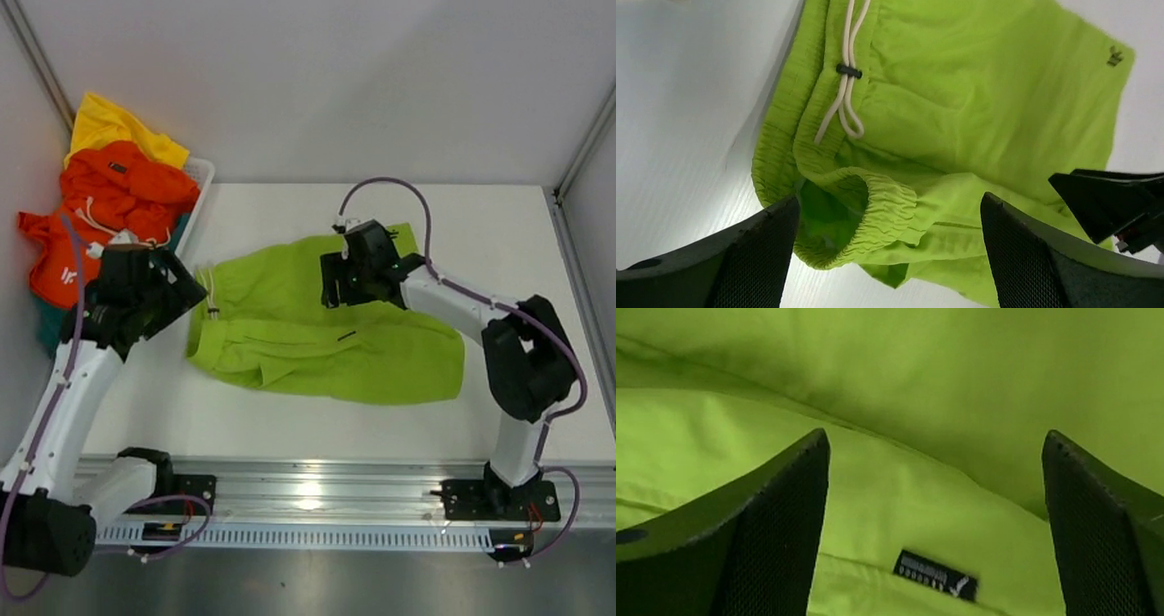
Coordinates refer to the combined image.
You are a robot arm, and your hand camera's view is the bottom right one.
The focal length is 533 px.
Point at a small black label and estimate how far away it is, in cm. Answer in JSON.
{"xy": [936, 575], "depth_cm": 22.0}
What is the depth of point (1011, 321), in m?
0.235
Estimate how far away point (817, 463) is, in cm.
13.0
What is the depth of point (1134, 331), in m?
0.219
